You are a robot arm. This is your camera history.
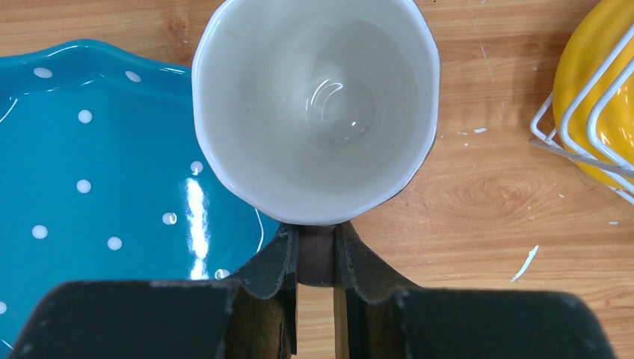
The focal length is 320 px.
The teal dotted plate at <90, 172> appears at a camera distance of 17 cm.
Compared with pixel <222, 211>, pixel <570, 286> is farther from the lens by 6 cm.
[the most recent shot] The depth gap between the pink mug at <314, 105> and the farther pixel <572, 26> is 6 cm.
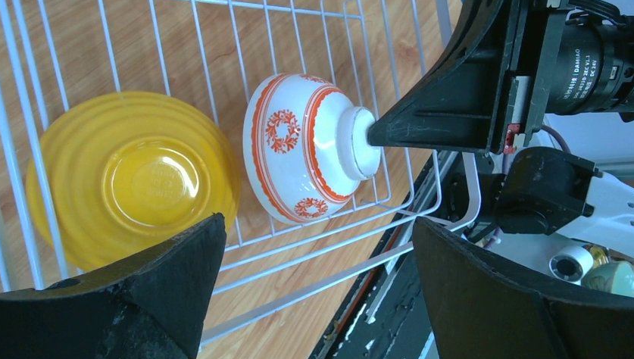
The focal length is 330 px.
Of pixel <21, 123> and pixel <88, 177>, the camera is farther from pixel <21, 123>.
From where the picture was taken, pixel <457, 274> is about 10 cm away.
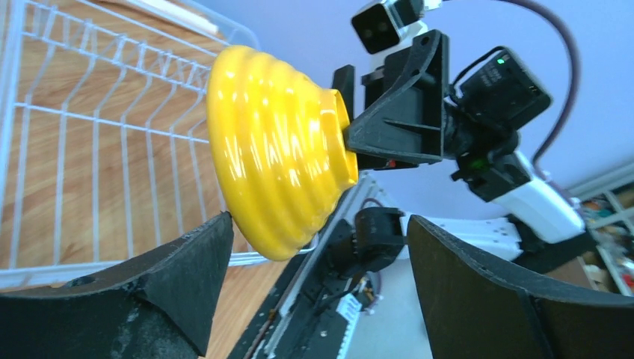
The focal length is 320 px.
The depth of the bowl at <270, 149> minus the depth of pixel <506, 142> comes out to -18 cm.
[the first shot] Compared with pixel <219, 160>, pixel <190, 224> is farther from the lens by 8 cm.
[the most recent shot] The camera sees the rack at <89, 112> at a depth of 41 cm.
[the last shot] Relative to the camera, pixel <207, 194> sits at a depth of 47 cm.
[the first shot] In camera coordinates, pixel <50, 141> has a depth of 17 cm.
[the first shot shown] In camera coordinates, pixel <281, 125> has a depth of 14 cm.
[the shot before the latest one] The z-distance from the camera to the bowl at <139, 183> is 18 cm.
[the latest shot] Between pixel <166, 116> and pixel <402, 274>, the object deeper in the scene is pixel <402, 274>.
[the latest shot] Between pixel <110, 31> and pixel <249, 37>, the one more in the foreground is pixel <110, 31>.
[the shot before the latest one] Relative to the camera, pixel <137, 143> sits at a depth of 18 cm.
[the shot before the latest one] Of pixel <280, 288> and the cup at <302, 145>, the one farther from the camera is pixel <280, 288>.
